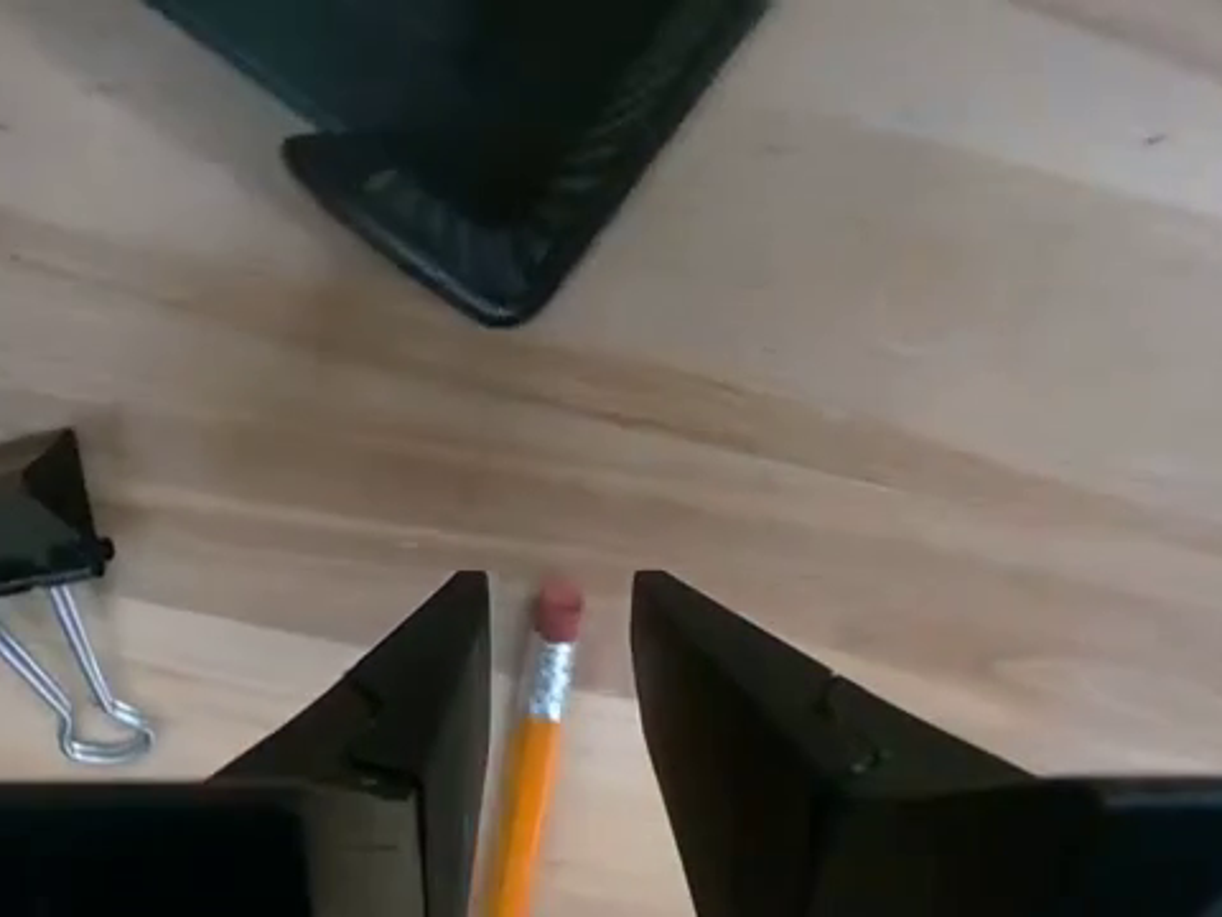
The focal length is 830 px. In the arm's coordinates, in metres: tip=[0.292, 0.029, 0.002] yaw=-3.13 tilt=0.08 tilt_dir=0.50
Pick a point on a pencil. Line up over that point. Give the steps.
Pencil: pixel (561, 602)
Spot straight below the gripper: (572, 556)
Offset right in the picture ≈ -0.001 m
Offset up in the picture ≈ -0.008 m
Picture right, in the arm's axes = (cos(yaw), sin(yaw)) = (cos(-3.13), sin(-3.13)) = (-1.000, -0.012)
Picture up, in the arm's axes = (-sin(yaw), cos(yaw)) = (0.012, -1.000)
Move = offset right · picture right + offset up · picture up = -0.001 · (-1.000, -0.012) + (-0.008) · (0.012, -1.000) = (0.001, 0.008) m
New position = tip + move = (0.292, 0.029) + (0.001, 0.008) = (0.293, 0.037) m
Distance to move = √(0.001² + 0.008²) = 0.008 m
Lined up to begin with (within 0.02 m)? 0.008 < 0.02, so yes
